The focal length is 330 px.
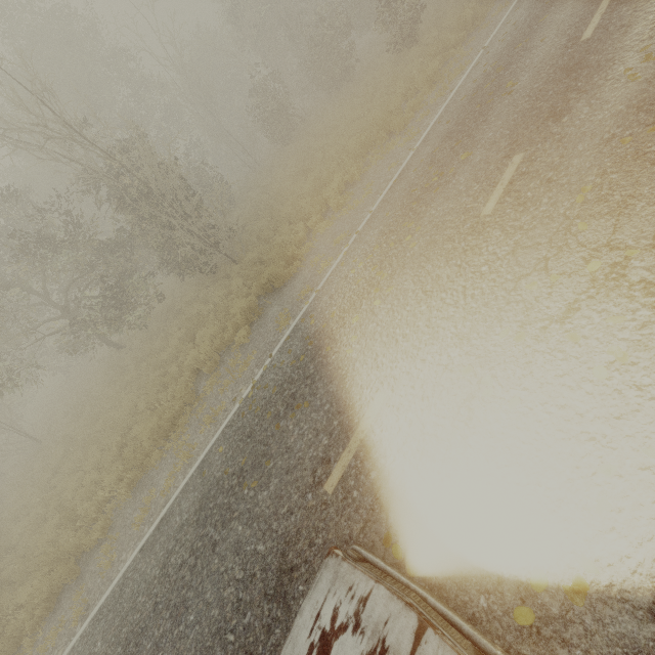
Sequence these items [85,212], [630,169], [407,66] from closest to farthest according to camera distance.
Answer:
[630,169] → [407,66] → [85,212]

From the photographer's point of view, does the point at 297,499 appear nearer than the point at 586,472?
No

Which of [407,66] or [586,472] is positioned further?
[407,66]

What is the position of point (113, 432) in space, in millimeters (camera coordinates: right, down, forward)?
(-7468, 3654, 11406)

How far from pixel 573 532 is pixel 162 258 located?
1669 cm

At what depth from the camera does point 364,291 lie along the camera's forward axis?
6535 millimetres

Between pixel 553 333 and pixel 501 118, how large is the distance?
228 inches

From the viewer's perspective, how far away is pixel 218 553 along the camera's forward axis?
16.1 feet

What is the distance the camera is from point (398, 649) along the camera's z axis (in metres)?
2.12

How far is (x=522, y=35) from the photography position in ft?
29.5

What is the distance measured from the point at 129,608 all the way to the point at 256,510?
3084 mm

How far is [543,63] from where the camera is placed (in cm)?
724

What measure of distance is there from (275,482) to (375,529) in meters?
1.91

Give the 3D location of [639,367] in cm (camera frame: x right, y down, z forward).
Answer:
(285, 37, 299)

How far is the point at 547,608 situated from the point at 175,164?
16.3 meters

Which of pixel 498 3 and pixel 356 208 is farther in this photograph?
pixel 498 3

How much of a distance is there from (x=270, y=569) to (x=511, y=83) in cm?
1070

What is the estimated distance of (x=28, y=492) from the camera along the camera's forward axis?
1345 centimetres

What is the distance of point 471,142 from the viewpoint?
7266mm

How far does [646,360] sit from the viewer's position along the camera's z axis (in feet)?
9.81

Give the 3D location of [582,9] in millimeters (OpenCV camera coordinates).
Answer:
(5887, -7327, 7551)

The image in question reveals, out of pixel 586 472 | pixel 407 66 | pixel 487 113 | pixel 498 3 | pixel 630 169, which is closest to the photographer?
pixel 586 472

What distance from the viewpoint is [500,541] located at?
2877 mm
